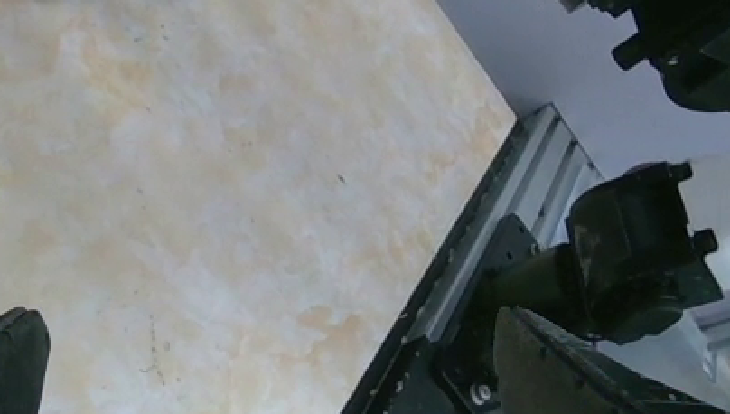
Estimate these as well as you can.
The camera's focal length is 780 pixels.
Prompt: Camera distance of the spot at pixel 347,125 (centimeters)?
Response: 53.1cm

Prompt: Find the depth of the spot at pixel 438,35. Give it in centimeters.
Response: 69.1cm

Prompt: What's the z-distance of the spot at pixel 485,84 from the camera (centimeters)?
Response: 72.3cm

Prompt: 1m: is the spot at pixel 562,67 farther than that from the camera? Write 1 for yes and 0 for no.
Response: 0

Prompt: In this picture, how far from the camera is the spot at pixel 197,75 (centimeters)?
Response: 43.9cm

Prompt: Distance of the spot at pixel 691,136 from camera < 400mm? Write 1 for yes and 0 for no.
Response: 0

